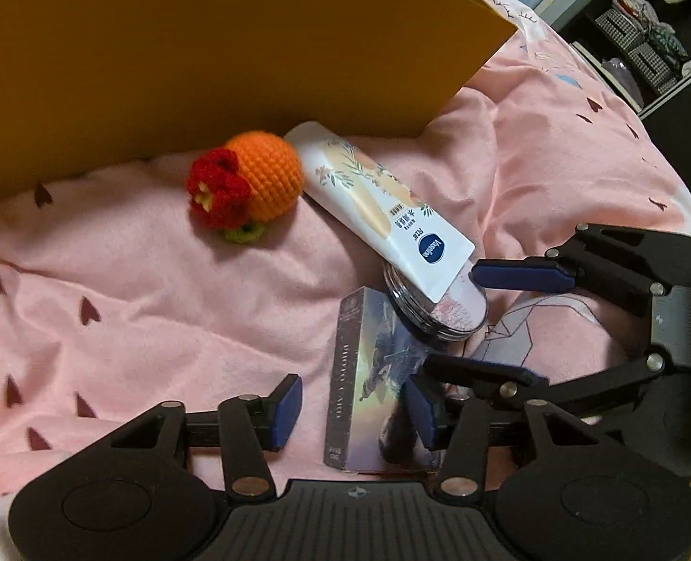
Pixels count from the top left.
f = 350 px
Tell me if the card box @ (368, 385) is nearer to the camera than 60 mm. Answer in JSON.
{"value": false}

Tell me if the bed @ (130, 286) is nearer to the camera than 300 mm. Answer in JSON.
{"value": true}

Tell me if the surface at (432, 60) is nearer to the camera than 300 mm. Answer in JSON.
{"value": true}

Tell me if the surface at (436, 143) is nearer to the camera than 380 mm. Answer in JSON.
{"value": true}

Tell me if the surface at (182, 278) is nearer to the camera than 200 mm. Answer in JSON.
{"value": true}

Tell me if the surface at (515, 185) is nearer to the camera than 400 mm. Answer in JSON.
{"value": true}

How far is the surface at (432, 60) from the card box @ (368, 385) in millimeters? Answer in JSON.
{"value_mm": 175}

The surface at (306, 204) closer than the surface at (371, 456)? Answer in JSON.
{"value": false}

